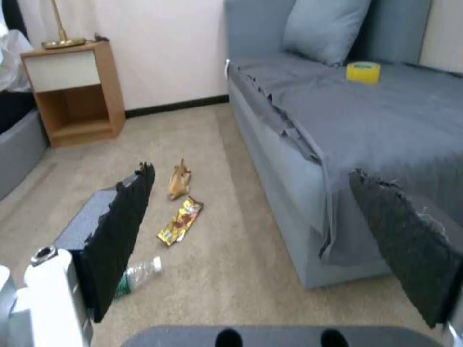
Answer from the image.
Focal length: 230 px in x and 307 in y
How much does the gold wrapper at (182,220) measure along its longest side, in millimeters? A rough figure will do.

197 millimetres end to end.

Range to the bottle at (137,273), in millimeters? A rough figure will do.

Around 685 millimetres.

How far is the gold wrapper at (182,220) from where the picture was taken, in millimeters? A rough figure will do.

That's 891 millimetres.

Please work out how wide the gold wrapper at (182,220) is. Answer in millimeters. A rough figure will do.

I'd say 69 millimetres.

